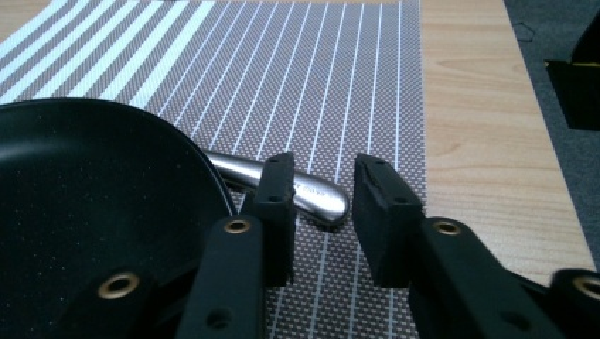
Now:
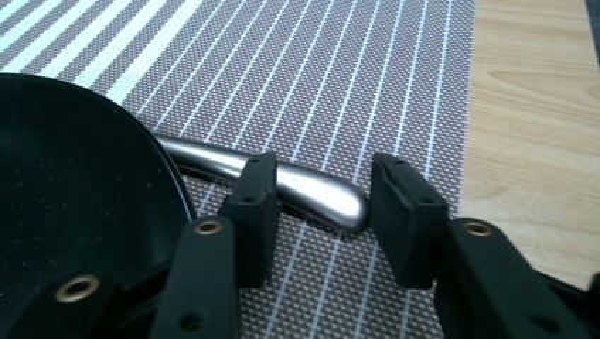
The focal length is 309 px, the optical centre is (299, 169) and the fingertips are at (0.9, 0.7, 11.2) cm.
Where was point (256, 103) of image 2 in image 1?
[250, 110]
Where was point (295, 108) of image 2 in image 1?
[281, 114]
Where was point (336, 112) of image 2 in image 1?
[316, 115]
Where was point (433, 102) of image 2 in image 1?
[395, 99]
